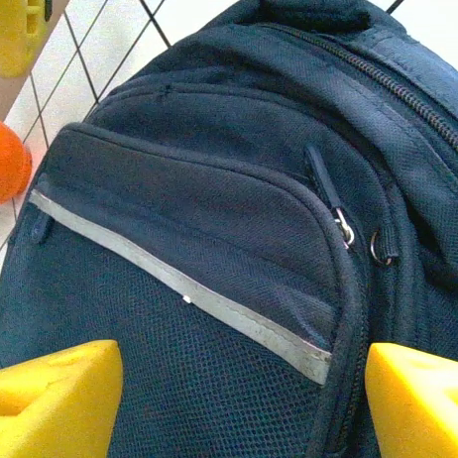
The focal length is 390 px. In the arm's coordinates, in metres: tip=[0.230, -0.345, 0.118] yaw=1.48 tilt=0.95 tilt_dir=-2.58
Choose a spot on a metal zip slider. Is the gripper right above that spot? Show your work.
Metal zip slider: at (317, 172)
Where the gripper would land: (321, 354)
Gap right in the picture: about -0.003 m
Gap up in the picture: about 0.062 m
Picture right, in the arm's axes = (cos(yaw), sin(yaw)) = (cos(1.48), sin(1.48)) = (0.091, 0.996)
Picture up, in the arm's axes = (-sin(yaw), cos(yaw)) = (-0.996, 0.091)
Move = gap right * picture right + gap up * picture up = -0.003 * (0.091, 0.996) + 0.062 * (-0.996, 0.091) = (-0.062, 0.003) m
Goal = tip + move = (0.230, -0.345) + (-0.062, 0.003) = (0.168, -0.342) m
Length of the move = sqrt((-0.062)^2 + 0.003^2) = 0.062 m
Lined up (within 0.02 m)? 0.062 >= 0.02, so no
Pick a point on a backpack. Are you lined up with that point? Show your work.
Backpack: at (291, 197)
Where the gripper would land: (321, 354)
Gap right in the picture: about -0.009 m
Gap up in the picture: about 0.052 m
Picture right, in the arm's axes = (cos(yaw), sin(yaw)) = (cos(1.48), sin(1.48)) = (0.091, 0.996)
Picture up, in the arm's axes = (-sin(yaw), cos(yaw)) = (-0.996, 0.091)
Move = gap right * picture right + gap up * picture up = -0.009 * (0.091, 0.996) + 0.052 * (-0.996, 0.091) = (-0.053, -0.004) m
Goal = tip + move = (0.230, -0.345) + (-0.053, -0.004) = (0.177, -0.349) m
Length of the move = sqrt((-0.053)^2 + (-0.004)^2) = 0.053 m
Lined up (within 0.02 m)? 0.053 >= 0.02, so no
